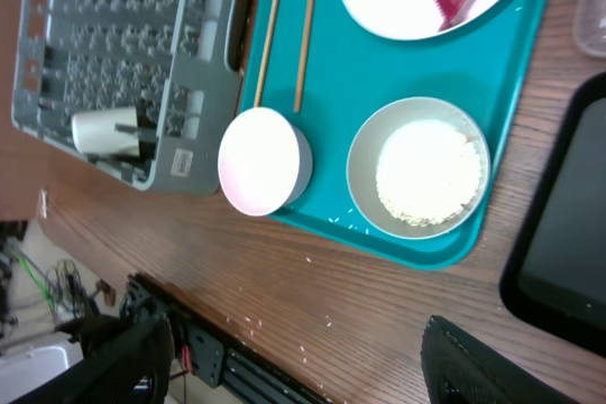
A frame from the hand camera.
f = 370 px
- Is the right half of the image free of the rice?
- no
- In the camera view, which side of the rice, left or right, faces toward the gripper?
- left
